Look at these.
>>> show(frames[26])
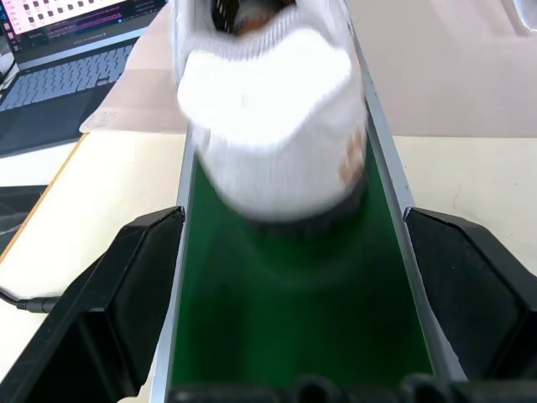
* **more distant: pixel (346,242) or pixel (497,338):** pixel (346,242)
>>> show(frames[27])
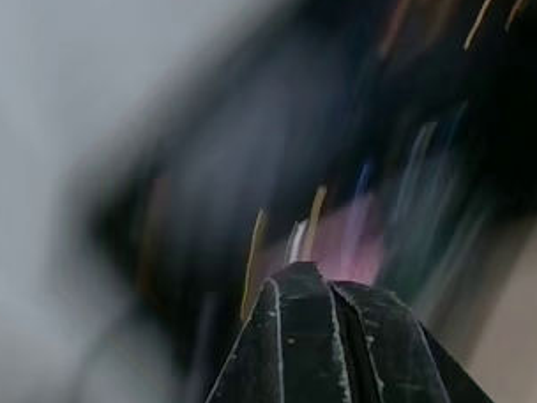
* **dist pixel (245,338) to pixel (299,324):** 0.9 cm
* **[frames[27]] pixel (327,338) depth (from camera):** 7.1 cm
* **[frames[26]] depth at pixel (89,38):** 45.4 cm
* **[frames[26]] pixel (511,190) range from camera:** 18.2 cm
